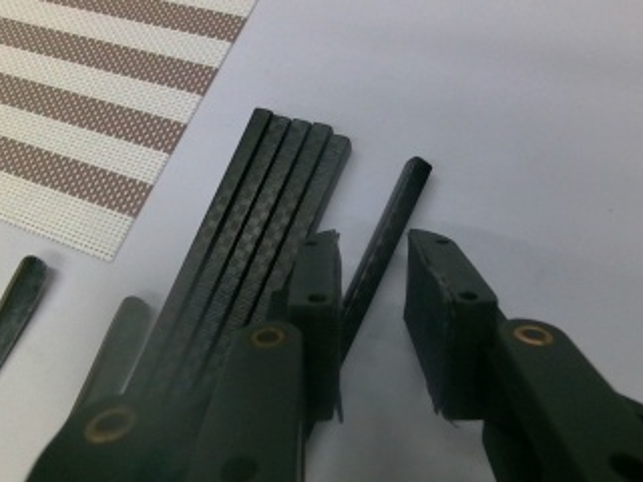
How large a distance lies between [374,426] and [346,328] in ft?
0.079

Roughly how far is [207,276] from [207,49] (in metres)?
0.082

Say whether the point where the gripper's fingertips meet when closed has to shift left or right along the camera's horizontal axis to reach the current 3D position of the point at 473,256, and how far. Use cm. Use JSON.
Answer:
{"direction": "right", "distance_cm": 2.7}

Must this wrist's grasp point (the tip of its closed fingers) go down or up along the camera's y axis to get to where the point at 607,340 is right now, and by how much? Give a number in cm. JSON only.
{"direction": "down", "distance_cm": 1.7}

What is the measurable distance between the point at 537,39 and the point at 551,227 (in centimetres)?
6.2

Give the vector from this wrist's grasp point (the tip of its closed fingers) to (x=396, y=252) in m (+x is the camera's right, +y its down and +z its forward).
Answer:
(0.008, -0.003, 0.004)

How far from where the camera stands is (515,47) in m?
0.131

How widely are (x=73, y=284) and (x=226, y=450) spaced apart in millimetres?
101

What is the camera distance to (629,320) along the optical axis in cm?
10.1

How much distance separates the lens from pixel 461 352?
71 millimetres

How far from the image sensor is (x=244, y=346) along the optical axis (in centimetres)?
6.7

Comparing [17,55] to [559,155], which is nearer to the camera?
[559,155]

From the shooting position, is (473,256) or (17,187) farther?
(17,187)

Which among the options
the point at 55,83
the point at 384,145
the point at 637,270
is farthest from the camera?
the point at 55,83

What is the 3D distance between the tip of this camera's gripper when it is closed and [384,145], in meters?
0.038

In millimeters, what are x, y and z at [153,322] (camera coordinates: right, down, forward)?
(-45, 22, 120)

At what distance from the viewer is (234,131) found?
137 mm

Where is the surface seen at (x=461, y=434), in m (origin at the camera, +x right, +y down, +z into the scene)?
(0.032, 0.045, 0.099)

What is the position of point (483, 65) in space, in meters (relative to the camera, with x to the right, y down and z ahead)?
(0.049, -0.054, 0.131)

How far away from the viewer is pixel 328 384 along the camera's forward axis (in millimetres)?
74

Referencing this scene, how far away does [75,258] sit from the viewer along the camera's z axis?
0.428 feet

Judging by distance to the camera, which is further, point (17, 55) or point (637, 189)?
point (17, 55)

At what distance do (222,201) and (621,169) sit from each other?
0.109 metres

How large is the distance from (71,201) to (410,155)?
10.5cm

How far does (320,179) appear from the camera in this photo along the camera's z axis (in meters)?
0.120

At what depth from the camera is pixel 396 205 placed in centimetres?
11.7

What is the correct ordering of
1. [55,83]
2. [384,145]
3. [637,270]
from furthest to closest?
[55,83] → [384,145] → [637,270]
